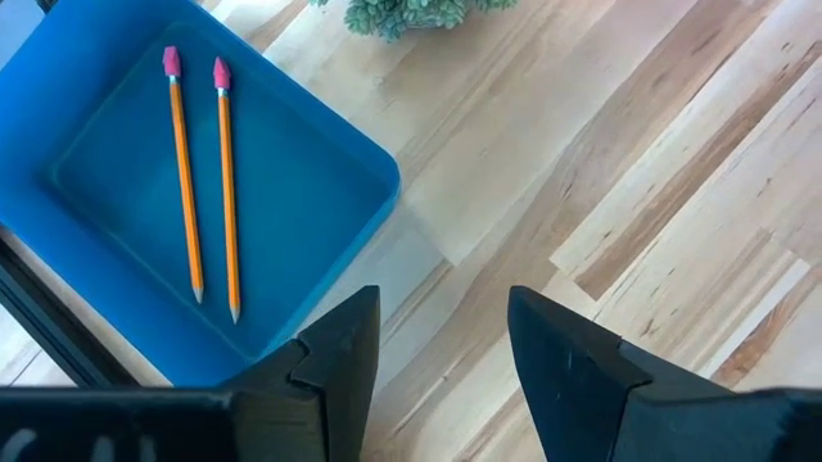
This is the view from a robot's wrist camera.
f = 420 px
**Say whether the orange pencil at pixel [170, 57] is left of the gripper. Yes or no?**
yes

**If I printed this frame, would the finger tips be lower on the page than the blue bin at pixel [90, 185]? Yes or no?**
yes

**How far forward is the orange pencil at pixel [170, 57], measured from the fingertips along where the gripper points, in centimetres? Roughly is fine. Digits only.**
25

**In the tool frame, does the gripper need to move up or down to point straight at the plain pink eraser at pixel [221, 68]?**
up

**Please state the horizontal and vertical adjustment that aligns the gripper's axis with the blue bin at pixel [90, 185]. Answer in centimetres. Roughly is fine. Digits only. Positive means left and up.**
[27, -2]

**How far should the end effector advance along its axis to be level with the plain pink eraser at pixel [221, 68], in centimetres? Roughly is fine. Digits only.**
25

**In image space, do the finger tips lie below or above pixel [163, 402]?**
above

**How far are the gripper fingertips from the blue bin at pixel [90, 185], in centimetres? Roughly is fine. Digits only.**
35

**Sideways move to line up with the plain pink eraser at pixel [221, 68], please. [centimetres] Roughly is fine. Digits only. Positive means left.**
16

